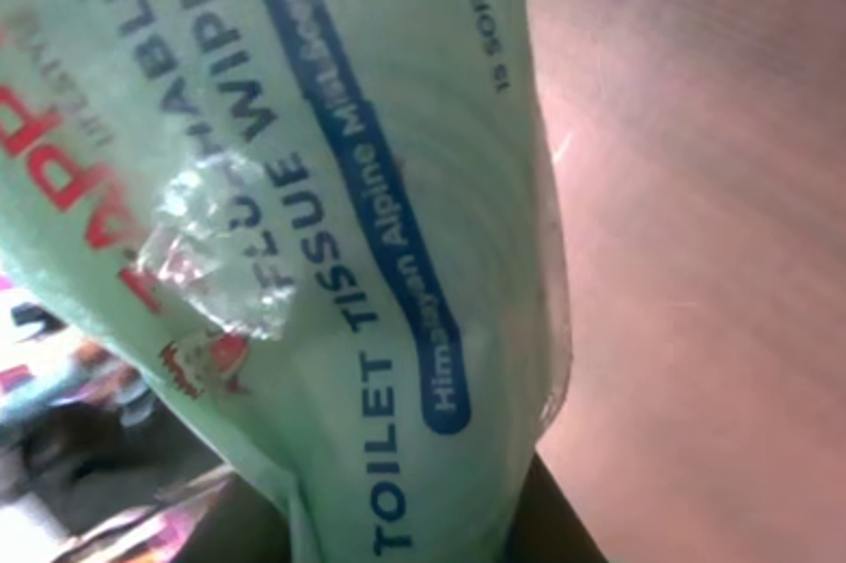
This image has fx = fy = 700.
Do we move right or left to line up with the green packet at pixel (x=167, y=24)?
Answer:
Left, judging by the image.
